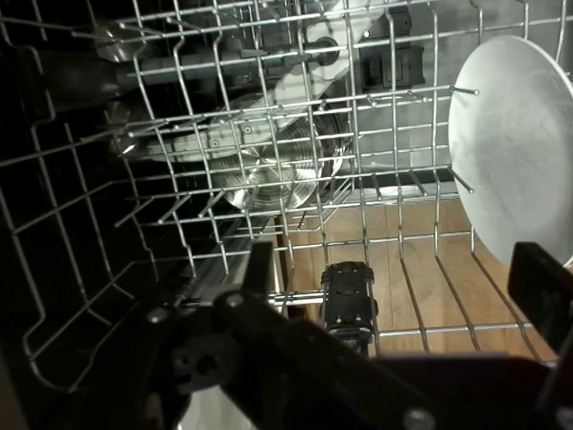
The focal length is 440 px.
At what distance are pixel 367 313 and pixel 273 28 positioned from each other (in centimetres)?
30.3

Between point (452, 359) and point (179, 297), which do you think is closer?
point (452, 359)

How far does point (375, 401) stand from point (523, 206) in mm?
347

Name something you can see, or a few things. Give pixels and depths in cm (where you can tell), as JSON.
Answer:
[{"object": "plate", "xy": [520, 149], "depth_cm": 35.1}, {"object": "black clip", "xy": [348, 296], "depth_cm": 44.7}, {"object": "rack", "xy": [367, 242]}]

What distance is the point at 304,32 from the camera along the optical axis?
45.9 centimetres

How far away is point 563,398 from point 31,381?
40.9 centimetres

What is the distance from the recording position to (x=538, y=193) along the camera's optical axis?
1.112 feet

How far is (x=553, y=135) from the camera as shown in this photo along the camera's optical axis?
1.007 feet

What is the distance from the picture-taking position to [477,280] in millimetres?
1118

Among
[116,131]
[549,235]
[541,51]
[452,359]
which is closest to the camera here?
[452,359]

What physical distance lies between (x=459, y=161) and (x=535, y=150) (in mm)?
115

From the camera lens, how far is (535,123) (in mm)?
324

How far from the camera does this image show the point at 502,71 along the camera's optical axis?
0.343 metres

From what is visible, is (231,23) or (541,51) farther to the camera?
(231,23)

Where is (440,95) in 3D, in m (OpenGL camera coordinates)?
(0.155, 0.121, -0.434)

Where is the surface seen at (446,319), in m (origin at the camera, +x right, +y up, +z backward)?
(0.438, -0.287, -1.172)

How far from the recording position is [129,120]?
0.486m

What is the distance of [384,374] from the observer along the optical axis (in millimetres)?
79
